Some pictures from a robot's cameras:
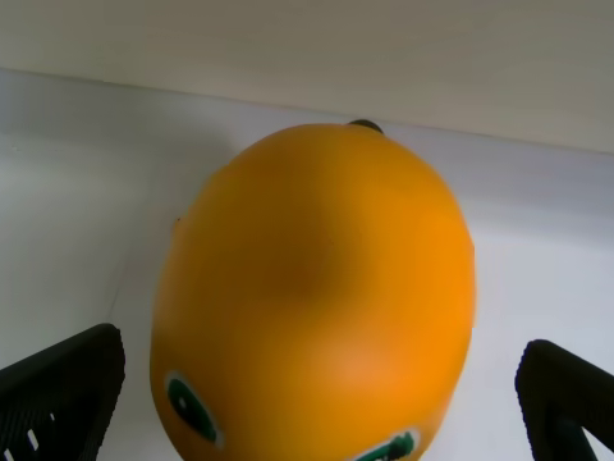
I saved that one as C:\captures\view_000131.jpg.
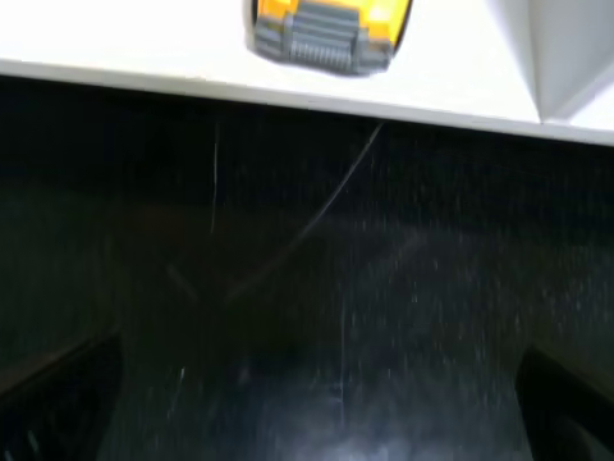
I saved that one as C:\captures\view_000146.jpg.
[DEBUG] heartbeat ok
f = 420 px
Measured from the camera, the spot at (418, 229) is 26.5 cm away.
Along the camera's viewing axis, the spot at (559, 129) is 19.5 cm out.
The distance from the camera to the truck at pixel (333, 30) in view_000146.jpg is 15.6 cm.
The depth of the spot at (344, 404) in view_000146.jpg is 22.9 cm.
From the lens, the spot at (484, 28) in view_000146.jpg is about 20.5 cm away.
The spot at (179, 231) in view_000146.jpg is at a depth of 25.0 cm.
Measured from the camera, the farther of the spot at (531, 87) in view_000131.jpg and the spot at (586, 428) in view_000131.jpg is the spot at (531, 87) in view_000131.jpg.
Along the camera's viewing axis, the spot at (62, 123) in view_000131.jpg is 23.3 cm out.
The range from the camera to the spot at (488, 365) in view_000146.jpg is 24.3 cm.
